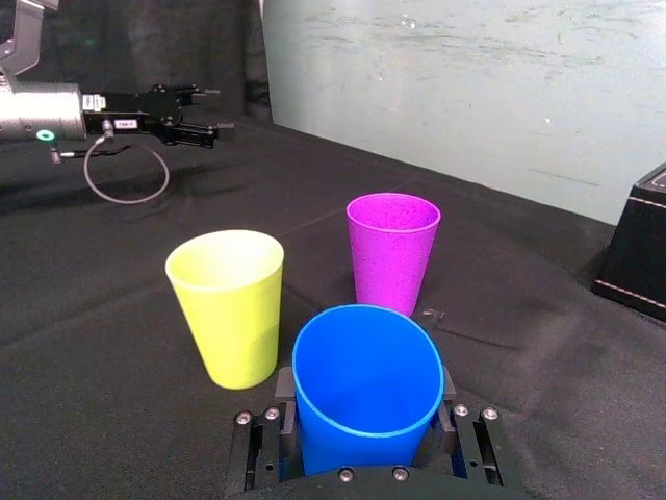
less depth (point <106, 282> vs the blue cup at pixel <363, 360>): the blue cup at pixel <363, 360>
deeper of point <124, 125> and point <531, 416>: point <124, 125>
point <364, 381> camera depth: 19.2 cm
